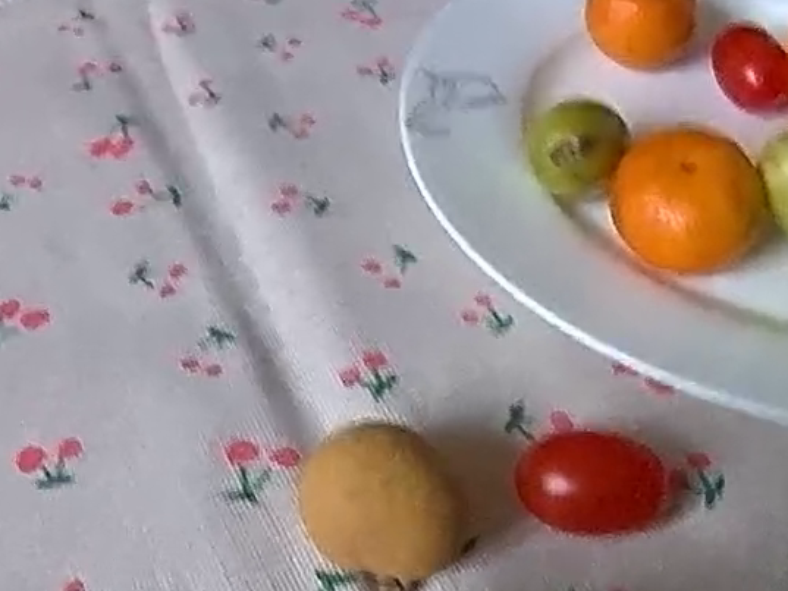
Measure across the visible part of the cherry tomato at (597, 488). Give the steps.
Actual size: about 1.9 cm
Endpoints: (597, 430), (597, 537)
Apparent size = 537 - 430 = 107 px
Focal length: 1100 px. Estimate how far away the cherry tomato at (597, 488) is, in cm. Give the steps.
Depth = focal length * actual size / apparent size = 1100 * 1.9 / 107 = 19.5 cm
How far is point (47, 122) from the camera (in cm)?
27.3
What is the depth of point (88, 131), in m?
0.271
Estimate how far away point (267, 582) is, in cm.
18.8
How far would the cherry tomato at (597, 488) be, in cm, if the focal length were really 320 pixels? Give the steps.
Depth = focal length * actual size / apparent size = 320 * 1.9 / 107 = 5.7 cm
